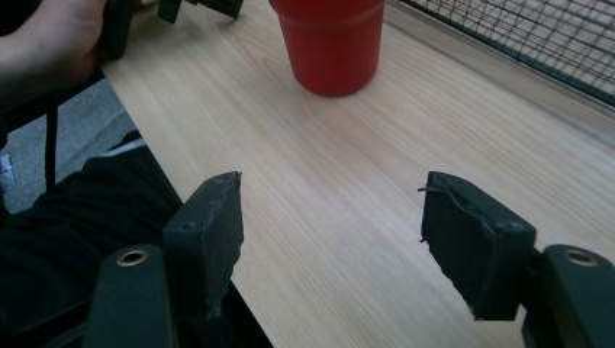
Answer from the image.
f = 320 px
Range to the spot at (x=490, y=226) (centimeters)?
That's 7.0 centimeters.
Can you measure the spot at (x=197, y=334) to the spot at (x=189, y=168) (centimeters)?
About 12.7 centimeters, straight-line.
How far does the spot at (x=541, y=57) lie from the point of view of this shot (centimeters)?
That's 24.4 centimeters.
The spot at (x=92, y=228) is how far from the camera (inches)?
The spot at (x=92, y=228) sits about 10.9 inches away.
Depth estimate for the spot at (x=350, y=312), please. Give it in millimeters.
Roughly 169 millimeters.
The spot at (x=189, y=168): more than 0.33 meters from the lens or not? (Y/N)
N
